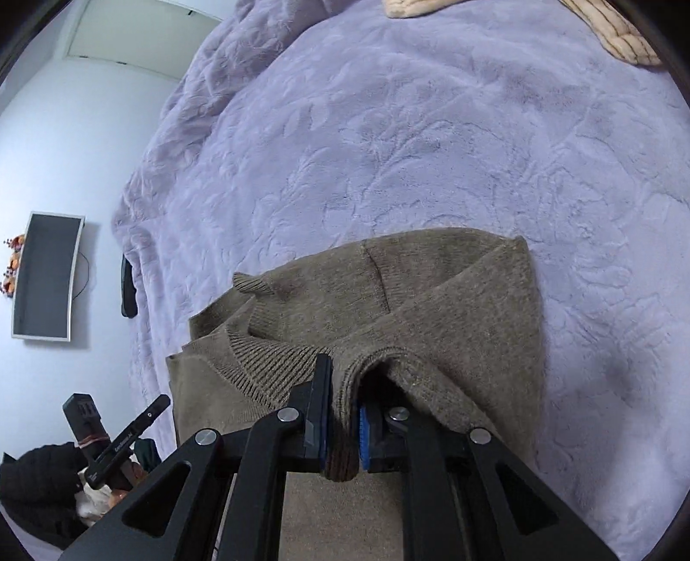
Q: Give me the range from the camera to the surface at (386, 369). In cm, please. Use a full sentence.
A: Relative to the camera, the surface at (386, 369) sits at a depth of 9.0 centimeters.
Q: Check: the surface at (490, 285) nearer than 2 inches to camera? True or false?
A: False
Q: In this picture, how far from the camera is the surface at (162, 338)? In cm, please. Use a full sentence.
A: Along the camera's viewing axis, the surface at (162, 338) is 36.8 centimeters out.
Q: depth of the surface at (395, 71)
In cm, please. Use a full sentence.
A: Seen from the camera, the surface at (395, 71) lies at a depth of 15.0 centimeters.
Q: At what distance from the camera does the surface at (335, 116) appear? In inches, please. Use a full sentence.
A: The camera sees the surface at (335, 116) at a depth of 7.0 inches.
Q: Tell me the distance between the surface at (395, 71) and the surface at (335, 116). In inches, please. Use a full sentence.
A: The segment joining the surface at (395, 71) and the surface at (335, 116) has a length of 2.4 inches.
